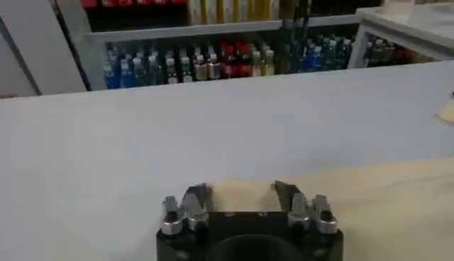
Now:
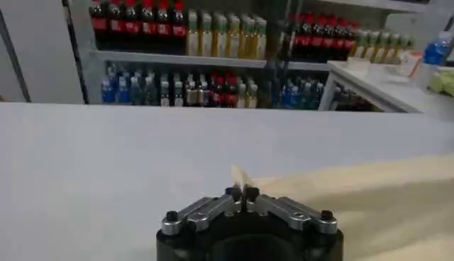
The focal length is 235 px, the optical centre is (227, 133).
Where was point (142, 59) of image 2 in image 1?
[142, 36]
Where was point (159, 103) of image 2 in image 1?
[166, 84]
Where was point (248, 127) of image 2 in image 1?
[269, 101]
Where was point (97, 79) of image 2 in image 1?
[97, 66]
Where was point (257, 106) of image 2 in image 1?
[275, 73]
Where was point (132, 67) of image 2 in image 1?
[133, 47]
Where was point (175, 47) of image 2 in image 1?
[176, 18]
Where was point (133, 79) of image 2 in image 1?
[135, 60]
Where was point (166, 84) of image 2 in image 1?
[171, 61]
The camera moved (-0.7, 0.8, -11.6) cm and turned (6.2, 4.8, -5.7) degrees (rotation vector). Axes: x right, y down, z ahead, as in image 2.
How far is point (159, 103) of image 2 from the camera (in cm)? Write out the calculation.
Same point in image 1: (166, 84)
Lens distortion: small
With the camera's turn undone = (166, 84) rotated by (-6.2, -4.8, 5.7) degrees = (150, 102)
Shift in x = 150 − 159 = -9 px, too small to triangulate
Depth by eye ≈ 131.4 cm
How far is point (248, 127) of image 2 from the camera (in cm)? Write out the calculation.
Same point in image 1: (269, 101)
Lens distortion: small
With the camera's turn undone = (269, 101) rotated by (-6.2, -4.8, 5.7) degrees = (250, 130)
Shift in y = 130 − 127 = 3 px, too small to triangulate
Depth by eye ≈ 50.1 cm
